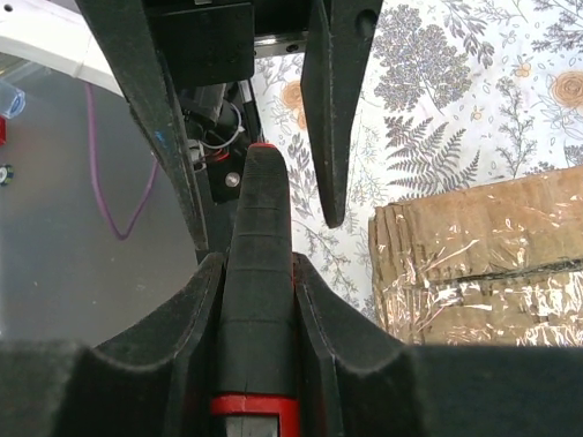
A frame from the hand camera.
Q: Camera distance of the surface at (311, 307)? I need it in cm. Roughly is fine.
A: 10cm
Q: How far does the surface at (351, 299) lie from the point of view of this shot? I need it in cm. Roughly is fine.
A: 50cm
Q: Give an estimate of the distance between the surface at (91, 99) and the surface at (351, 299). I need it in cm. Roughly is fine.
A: 52cm
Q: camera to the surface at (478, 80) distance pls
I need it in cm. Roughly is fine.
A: 51cm
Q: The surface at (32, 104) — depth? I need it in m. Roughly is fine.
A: 0.76m
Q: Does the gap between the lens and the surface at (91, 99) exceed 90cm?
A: no
